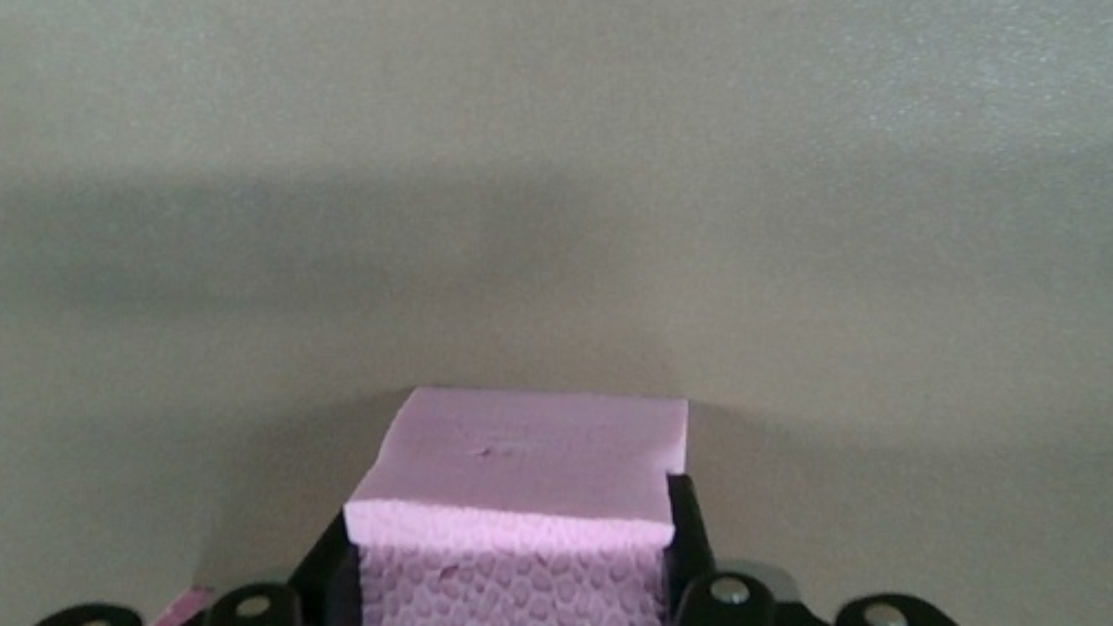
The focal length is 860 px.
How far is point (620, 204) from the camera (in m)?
0.18
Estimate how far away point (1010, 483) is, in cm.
18.4
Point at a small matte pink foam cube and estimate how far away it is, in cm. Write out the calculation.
Pixel: (481, 470)
Edge pixels: (374, 466), (664, 479)
Size in pixels = √((664 − 374)² + (479 − 466)²) = 290 px
True size ≈ 4.9 cm
Depth = focal length × true size / size in pixels = 860 × 4.9 / 290 = 14.5 cm
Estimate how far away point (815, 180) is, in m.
0.18
